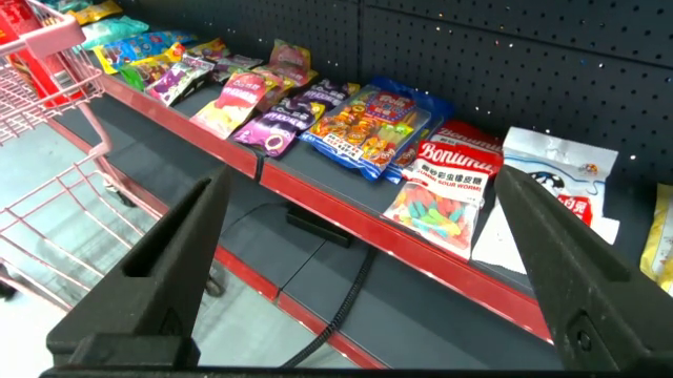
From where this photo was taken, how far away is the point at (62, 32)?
The camera is 46.5 centimetres from the point at (62, 32).
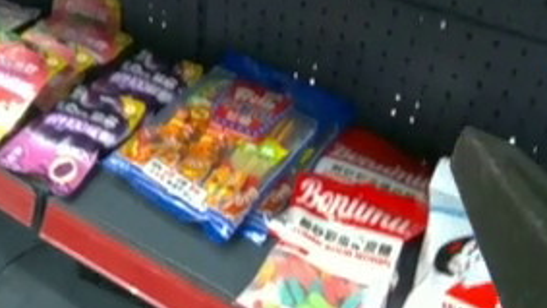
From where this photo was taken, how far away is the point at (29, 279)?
The camera is 103.1 centimetres from the point at (29, 279).
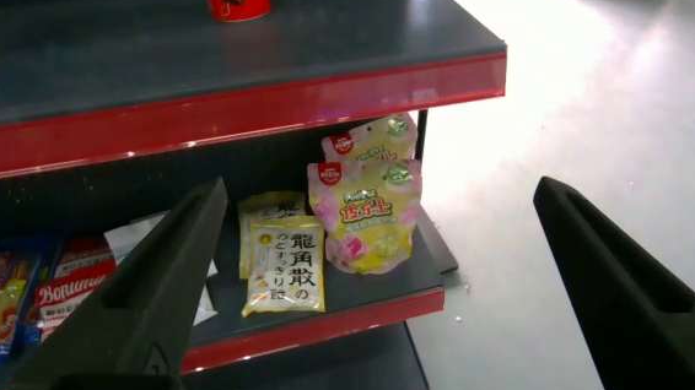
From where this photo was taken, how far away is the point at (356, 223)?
The camera is 63.9 centimetres from the point at (356, 223).
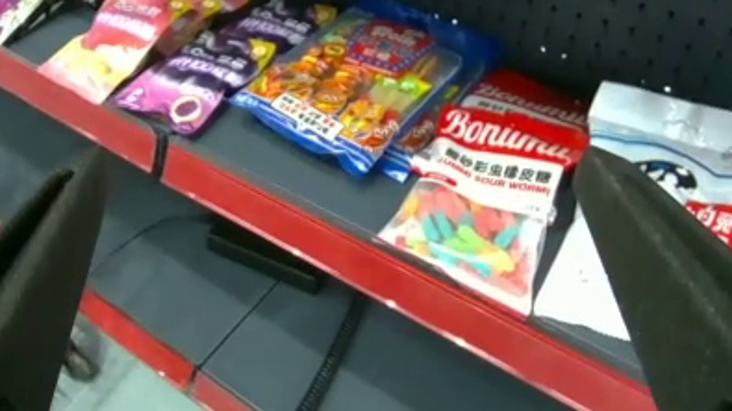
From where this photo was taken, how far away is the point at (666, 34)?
The camera is 59.0 centimetres from the point at (666, 34).
